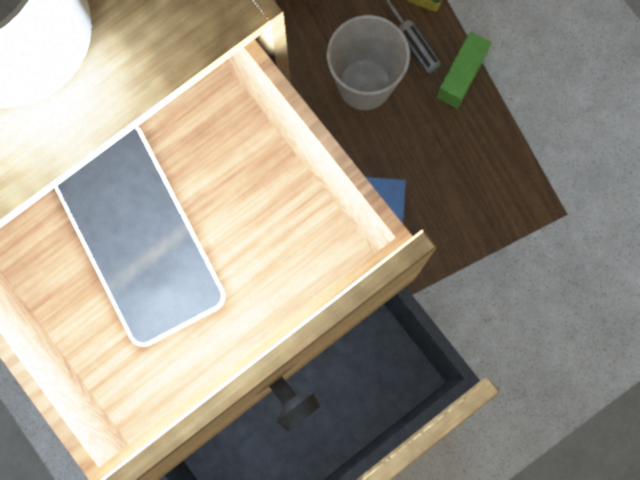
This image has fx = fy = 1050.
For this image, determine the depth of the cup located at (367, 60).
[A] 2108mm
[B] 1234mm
[B]
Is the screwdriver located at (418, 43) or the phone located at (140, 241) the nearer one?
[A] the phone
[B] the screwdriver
[A]
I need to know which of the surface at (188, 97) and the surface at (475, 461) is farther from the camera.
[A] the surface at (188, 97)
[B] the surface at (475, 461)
[B]
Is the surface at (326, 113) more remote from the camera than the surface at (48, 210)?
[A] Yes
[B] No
[A]
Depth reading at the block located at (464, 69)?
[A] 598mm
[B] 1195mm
[B]
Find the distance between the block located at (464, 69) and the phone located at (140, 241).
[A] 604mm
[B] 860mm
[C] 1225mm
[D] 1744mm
[A]
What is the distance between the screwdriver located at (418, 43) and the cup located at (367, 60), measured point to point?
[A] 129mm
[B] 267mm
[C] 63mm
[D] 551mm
[C]
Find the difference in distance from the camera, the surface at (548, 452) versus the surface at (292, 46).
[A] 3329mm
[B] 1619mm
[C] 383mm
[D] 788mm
[D]
